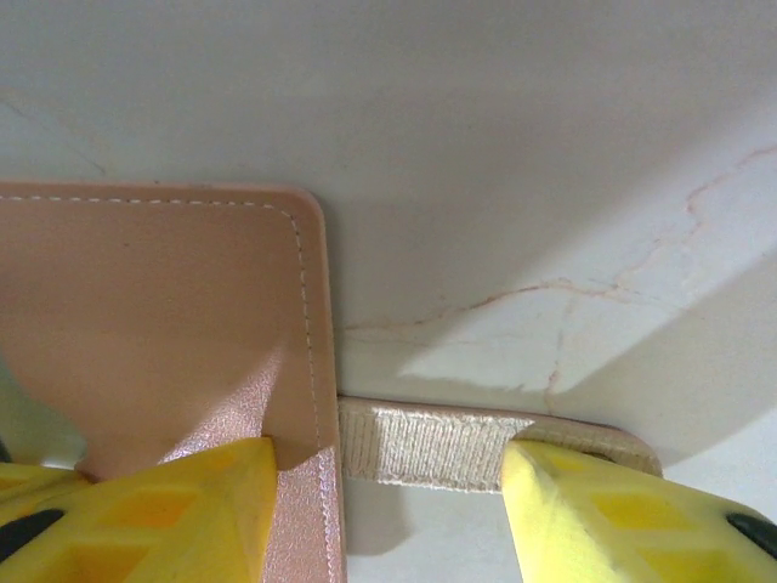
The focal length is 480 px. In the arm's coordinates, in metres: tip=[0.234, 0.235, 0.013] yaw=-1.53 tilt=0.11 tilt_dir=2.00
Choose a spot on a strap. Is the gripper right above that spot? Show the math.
Strap: pixel (425, 447)
Going straight down, the gripper lands at: (393, 456)
Error right in the image ≈ 0.006 m
Error up in the image ≈ 0.003 m
Image right, in the arm's axes = (cos(yaw), sin(yaw)) = (cos(-1.53), sin(-1.53)) = (0.041, -0.999)
Image up, in the arm's axes = (-sin(yaw), cos(yaw)) = (0.999, 0.041)
Move = error right · image right + error up · image up = 0.006 · (0.041, -0.999) + 0.003 · (0.999, 0.041) = (0.003, -0.006) m
Target = tip + move = (0.234, 0.235) + (0.003, -0.006) = (0.237, 0.229) m
Distance to move = √(0.003² + (-0.006)²) = 0.007 m
Lined up (within 0.02 m)? 0.007 < 0.02, so yes
